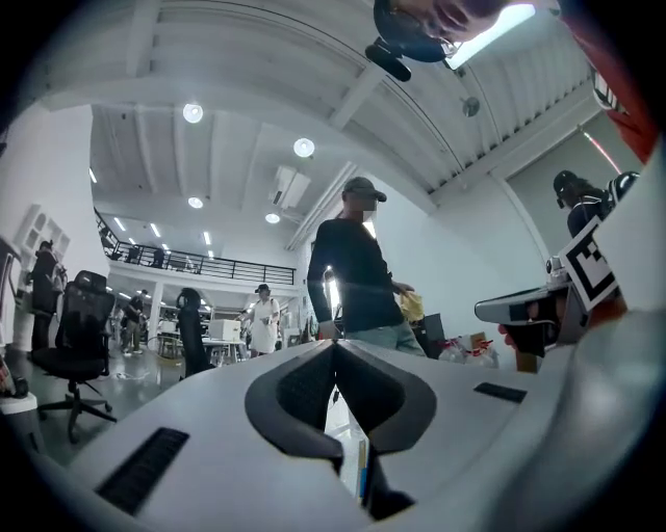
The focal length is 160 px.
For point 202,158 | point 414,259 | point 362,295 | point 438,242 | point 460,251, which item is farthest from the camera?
point 202,158

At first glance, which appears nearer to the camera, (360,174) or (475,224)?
(475,224)

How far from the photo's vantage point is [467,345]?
154.3 centimetres

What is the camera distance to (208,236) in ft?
17.91

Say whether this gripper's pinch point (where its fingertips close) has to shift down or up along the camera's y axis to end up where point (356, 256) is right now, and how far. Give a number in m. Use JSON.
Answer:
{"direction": "up", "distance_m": 0.090}

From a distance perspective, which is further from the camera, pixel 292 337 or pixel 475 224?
pixel 292 337

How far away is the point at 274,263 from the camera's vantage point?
6.80 m

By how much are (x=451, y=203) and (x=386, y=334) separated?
255.6 cm

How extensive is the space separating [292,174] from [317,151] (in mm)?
1079

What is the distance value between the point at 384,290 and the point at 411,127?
1.89 meters

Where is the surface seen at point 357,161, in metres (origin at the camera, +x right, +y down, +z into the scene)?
(0.257, -1.104, 1.530)

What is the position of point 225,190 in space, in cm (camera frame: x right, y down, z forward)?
(-436.3, -294.9, 533.6)

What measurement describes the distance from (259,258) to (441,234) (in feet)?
21.43

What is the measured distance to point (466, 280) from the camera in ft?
6.18

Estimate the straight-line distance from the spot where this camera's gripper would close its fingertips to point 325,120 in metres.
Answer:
1.78

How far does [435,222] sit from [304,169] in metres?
4.57

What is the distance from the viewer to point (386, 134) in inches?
57.67

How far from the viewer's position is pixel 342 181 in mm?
4553

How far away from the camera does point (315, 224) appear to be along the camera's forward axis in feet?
19.88

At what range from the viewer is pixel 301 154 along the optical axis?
380.1 centimetres

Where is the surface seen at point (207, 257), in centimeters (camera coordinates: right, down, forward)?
(-490.1, -24.8, 522.4)

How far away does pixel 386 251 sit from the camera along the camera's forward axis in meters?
3.19

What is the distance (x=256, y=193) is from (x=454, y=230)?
21.360 ft

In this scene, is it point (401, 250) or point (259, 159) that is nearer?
point (401, 250)

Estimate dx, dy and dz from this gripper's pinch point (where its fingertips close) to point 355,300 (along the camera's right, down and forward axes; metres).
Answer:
(0.096, 0.126, 0.632)

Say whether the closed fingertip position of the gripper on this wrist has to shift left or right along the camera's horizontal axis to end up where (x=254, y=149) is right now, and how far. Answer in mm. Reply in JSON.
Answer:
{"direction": "left", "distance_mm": 2535}

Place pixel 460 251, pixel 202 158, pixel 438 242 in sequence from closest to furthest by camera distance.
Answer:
1. pixel 460 251
2. pixel 438 242
3. pixel 202 158
